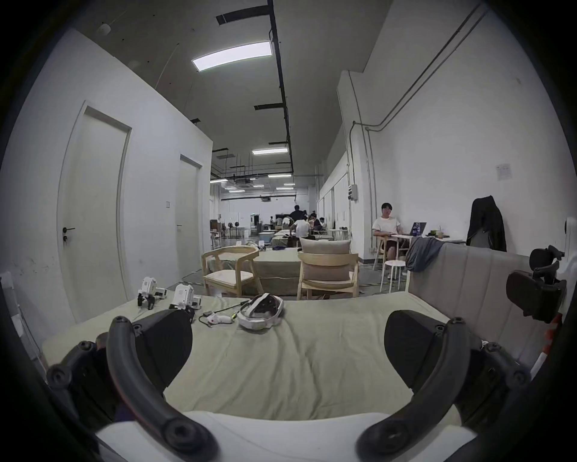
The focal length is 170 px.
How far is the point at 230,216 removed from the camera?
311.15 inches

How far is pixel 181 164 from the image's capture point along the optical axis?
2619mm

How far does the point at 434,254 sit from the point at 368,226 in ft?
9.734

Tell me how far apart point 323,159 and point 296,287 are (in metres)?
7.943

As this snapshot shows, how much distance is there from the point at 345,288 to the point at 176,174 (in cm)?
304.0

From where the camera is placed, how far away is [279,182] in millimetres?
7786

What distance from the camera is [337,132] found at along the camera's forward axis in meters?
6.831

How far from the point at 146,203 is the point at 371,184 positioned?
4.210 meters

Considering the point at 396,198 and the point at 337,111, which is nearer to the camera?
the point at 396,198

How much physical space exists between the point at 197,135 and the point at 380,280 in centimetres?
446.6

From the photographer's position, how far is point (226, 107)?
4.887m

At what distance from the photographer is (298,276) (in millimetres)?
2065

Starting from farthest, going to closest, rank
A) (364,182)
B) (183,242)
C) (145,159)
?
(364,182), (183,242), (145,159)

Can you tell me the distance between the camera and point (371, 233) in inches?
137.93

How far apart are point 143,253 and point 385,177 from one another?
4717 mm

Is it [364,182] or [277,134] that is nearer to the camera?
[364,182]

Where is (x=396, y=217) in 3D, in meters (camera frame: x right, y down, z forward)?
(2.276, -0.290, 3.156)

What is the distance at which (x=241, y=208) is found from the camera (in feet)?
25.791

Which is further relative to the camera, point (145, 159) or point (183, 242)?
point (183, 242)

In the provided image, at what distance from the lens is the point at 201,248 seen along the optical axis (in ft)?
11.109

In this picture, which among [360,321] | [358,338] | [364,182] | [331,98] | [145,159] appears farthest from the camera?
[331,98]

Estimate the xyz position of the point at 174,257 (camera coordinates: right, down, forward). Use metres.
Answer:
(-1.906, 0.434, 2.431)

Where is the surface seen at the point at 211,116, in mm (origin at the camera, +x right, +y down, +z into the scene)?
(-3002, -4450, 5224)
